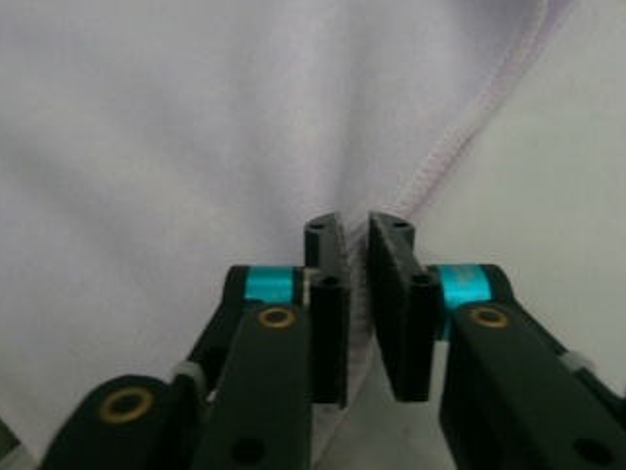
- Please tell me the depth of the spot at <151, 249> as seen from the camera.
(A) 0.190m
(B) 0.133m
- (B) 0.133m
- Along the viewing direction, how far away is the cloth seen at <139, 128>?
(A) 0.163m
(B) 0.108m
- (A) 0.163m
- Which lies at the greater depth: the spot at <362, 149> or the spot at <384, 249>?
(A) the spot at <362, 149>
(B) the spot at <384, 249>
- (A) the spot at <362, 149>
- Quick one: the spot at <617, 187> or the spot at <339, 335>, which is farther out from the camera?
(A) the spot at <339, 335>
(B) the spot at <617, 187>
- (B) the spot at <617, 187>
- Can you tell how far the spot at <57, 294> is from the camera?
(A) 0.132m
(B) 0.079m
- (A) 0.132m
